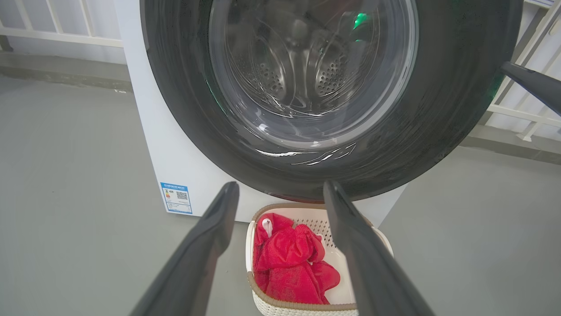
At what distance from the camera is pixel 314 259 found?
1.515ft

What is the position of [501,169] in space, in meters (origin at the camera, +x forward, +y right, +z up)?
(1.066, 1.133, -0.058)

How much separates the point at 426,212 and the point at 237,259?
2.181 ft

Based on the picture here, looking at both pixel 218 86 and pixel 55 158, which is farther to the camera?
pixel 55 158

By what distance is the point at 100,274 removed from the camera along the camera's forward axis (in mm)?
475

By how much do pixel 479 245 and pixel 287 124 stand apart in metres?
0.744

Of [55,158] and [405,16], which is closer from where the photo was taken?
[405,16]

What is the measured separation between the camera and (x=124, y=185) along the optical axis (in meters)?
0.687

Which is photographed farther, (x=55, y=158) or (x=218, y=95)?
(x=55, y=158)

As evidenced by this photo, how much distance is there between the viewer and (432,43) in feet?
0.969

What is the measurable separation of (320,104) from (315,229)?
32.6cm

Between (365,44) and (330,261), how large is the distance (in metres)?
0.499

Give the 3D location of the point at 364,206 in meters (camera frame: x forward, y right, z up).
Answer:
(0.540, 0.209, -0.120)

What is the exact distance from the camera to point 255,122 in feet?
1.417

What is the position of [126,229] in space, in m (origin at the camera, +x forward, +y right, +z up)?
(0.569, -0.406, -0.190)

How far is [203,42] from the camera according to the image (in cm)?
34.0

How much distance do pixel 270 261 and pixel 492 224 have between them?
0.835 m

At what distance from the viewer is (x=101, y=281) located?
1.518 ft

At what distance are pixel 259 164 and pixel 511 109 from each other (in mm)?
1671

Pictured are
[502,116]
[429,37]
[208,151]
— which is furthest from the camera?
[502,116]

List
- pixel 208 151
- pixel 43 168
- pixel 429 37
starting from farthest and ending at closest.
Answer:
pixel 43 168, pixel 208 151, pixel 429 37

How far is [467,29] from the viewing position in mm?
268

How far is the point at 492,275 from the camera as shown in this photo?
59.0 centimetres
